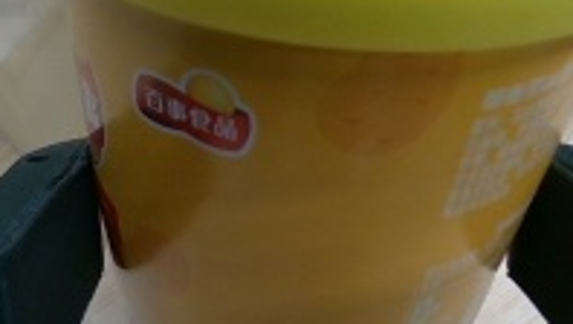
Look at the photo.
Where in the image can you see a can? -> (325, 157)
